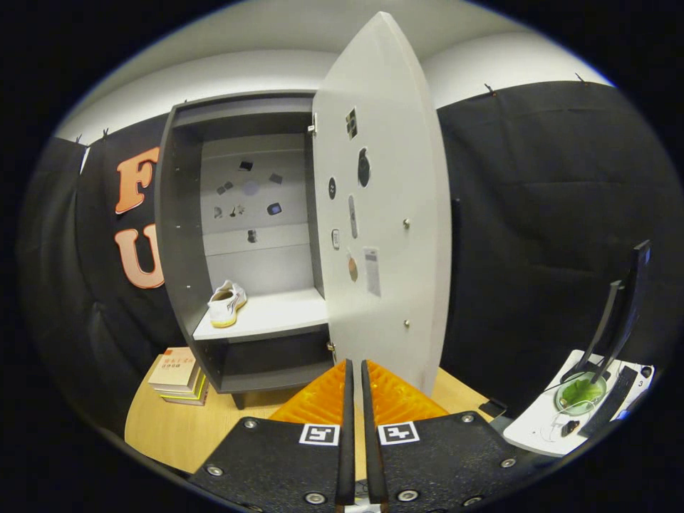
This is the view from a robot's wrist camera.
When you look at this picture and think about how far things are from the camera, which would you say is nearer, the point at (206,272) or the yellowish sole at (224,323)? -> The yellowish sole at (224,323)
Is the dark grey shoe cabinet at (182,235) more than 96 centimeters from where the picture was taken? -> Nope
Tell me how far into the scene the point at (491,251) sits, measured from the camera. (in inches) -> Approx. 36.7 inches
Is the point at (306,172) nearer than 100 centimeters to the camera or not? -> Yep
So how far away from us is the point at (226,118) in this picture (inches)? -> Approx. 16.3 inches
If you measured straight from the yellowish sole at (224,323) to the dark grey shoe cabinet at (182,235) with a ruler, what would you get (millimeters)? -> Approx. 261 millimeters
